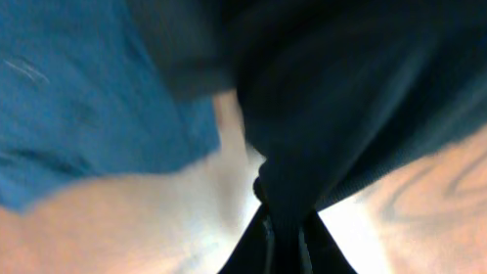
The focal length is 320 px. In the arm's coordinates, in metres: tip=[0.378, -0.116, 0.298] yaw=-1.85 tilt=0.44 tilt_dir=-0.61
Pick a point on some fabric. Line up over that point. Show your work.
Fabric: at (79, 118)
Spot straight below the gripper: (248, 122)
Gap right in the image: about -0.157 m
Gap up in the image: about 0.012 m
Image right, in the arm's axes = (cos(yaw), sin(yaw)) = (cos(-1.85), sin(-1.85)) = (-0.276, -0.961)
Image up, in the arm's axes = (-sin(yaw), cos(yaw)) = (0.961, -0.276)
Move = gap right * image right + gap up * image up = -0.157 * (-0.276, -0.961) + 0.012 * (0.961, -0.276) = (0.055, 0.148) m
Target = tip + move = (0.378, -0.116) + (0.055, 0.148) = (0.433, 0.032) m
Length of the move = sqrt(0.055^2 + 0.148^2) = 0.158 m
Lined up before moving (within 0.02 m)? 0.158 >= 0.02, so no
